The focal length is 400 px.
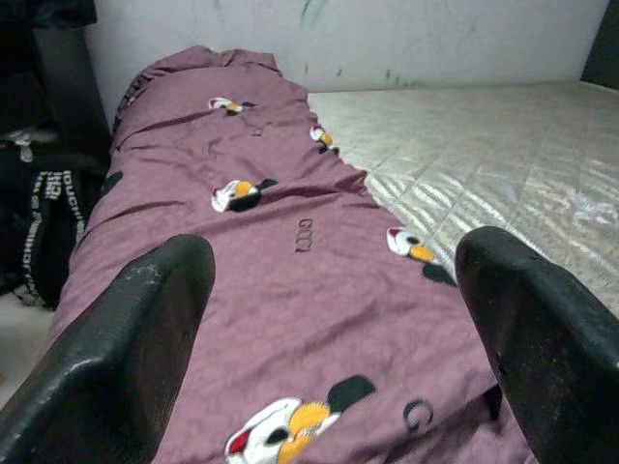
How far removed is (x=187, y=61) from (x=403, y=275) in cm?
101.2

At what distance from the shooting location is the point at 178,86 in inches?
42.66

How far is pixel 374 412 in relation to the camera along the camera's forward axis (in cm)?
27.8

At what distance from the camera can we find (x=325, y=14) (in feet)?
4.22

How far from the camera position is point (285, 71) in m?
1.34

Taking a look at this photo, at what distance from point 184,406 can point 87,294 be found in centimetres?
22.8

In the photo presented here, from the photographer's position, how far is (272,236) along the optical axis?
576 millimetres

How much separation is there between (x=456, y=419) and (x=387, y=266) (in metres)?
0.25

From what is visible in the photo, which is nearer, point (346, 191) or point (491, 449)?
point (491, 449)

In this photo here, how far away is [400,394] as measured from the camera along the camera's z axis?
0.937 feet

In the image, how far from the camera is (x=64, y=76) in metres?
0.95

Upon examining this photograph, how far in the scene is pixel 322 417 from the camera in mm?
338

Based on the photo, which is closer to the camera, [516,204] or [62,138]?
[516,204]

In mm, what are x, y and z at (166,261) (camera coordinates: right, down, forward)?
(-29, 6, 80)

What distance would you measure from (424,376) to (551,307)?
0.25 m

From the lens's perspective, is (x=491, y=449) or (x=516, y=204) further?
(x=516, y=204)

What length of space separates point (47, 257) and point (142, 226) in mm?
521

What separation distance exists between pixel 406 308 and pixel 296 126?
0.62 meters

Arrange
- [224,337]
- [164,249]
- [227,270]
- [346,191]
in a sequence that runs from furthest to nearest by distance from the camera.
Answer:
[346,191]
[227,270]
[224,337]
[164,249]

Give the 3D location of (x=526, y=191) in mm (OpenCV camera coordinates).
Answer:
(420, -77, 767)

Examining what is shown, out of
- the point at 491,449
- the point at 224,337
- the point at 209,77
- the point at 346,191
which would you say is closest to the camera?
the point at 491,449

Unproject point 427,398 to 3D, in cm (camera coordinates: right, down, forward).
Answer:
(8.3, 11.9, 27.9)

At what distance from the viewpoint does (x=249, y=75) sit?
117.8cm
